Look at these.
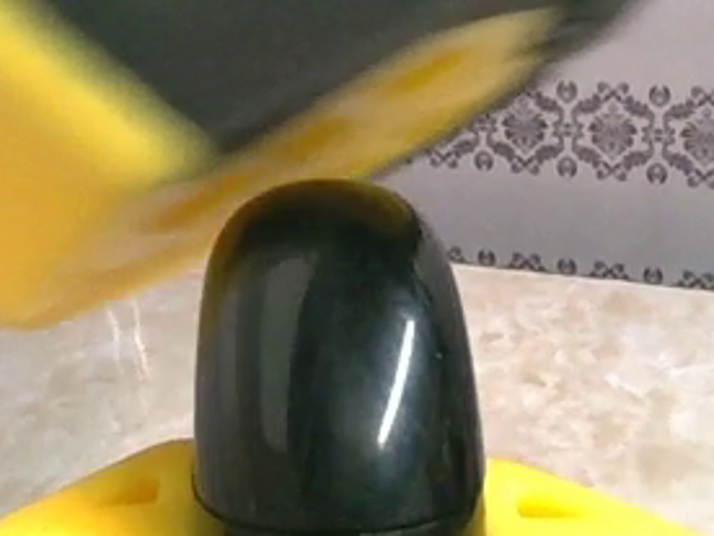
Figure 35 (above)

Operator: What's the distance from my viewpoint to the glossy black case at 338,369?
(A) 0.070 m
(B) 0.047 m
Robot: A
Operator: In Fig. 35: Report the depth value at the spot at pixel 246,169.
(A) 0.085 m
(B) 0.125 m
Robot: A
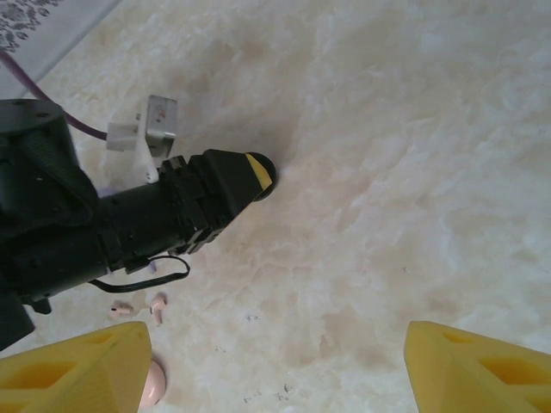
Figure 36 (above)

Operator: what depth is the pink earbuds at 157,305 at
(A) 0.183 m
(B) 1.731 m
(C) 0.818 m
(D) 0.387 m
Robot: D
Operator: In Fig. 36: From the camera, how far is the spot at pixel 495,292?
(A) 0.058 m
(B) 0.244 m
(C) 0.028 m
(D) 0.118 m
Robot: B
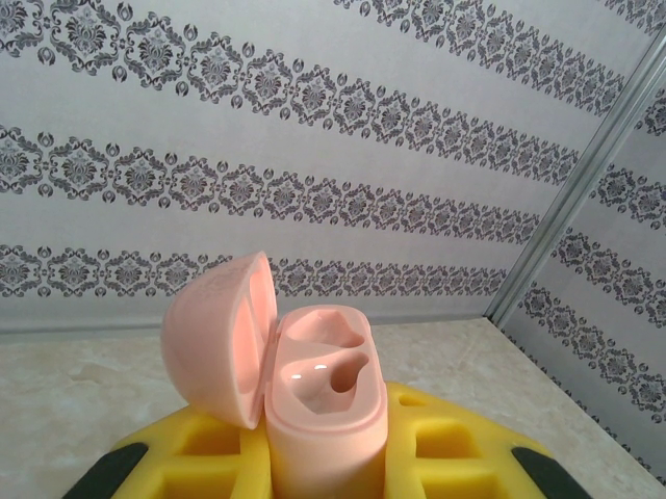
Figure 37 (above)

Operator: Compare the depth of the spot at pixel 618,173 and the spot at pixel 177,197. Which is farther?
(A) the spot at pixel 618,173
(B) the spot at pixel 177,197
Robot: A
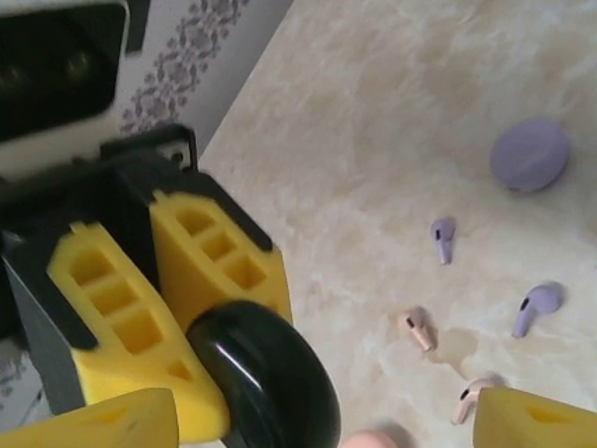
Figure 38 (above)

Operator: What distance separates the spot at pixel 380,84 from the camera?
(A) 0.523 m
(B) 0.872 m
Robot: A
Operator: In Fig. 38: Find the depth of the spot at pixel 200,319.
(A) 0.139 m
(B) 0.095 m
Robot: A
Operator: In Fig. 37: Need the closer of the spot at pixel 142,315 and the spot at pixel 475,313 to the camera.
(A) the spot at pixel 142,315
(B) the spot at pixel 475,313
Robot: A
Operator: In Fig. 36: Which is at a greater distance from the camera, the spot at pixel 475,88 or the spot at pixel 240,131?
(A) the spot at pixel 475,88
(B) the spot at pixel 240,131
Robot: B
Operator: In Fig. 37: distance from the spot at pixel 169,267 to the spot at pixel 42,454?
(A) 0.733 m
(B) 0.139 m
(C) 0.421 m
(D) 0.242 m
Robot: D
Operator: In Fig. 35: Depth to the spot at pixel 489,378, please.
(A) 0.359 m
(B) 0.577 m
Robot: B
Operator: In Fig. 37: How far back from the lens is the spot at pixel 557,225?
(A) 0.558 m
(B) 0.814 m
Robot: B
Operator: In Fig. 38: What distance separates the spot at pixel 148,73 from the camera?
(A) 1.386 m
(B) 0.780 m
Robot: B
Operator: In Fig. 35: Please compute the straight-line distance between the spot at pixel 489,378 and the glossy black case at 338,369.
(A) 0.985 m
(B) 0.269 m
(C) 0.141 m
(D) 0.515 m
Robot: D
